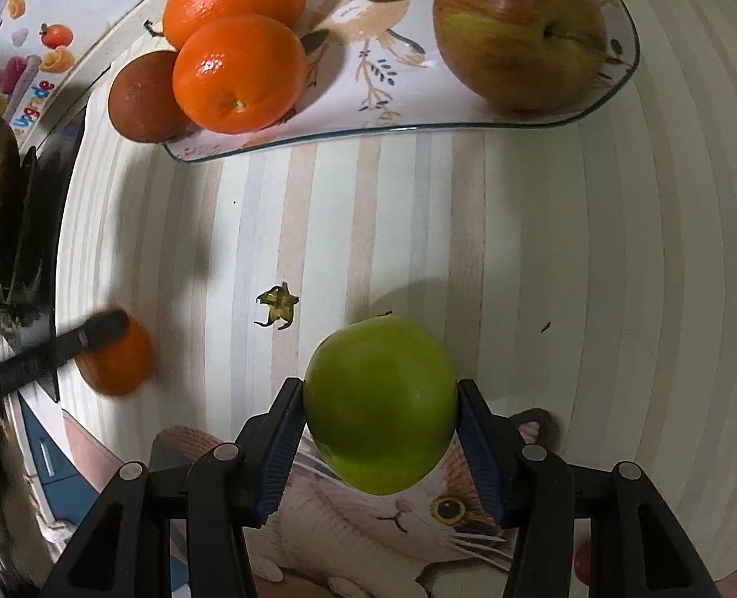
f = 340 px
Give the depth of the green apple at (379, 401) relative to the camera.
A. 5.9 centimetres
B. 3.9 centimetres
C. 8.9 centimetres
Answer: C
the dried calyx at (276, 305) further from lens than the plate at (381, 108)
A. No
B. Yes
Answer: B
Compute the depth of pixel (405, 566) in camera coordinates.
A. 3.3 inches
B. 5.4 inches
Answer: B
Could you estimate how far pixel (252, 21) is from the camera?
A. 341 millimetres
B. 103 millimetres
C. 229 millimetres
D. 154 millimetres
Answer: B
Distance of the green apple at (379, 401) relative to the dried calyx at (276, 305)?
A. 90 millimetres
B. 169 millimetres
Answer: A
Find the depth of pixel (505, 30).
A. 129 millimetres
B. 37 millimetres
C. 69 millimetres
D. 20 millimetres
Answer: C
